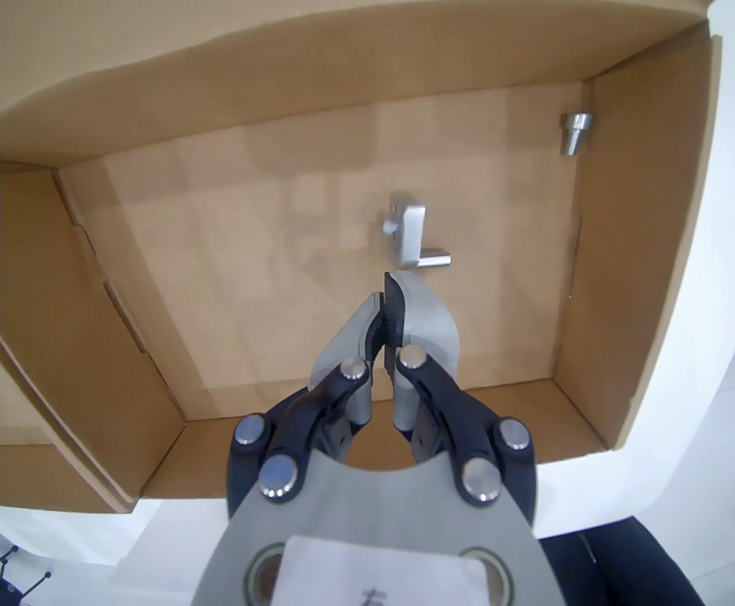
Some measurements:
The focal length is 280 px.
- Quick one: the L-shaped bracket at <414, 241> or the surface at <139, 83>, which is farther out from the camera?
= L-shaped bracket at <414, 241>
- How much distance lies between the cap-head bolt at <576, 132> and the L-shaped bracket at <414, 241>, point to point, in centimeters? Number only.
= 10.6
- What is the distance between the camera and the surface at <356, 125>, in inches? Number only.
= 5.6
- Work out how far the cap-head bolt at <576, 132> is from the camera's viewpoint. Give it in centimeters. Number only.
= 14.4
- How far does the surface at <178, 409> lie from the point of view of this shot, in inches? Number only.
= 8.1
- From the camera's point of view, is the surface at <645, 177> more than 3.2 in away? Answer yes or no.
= Yes.
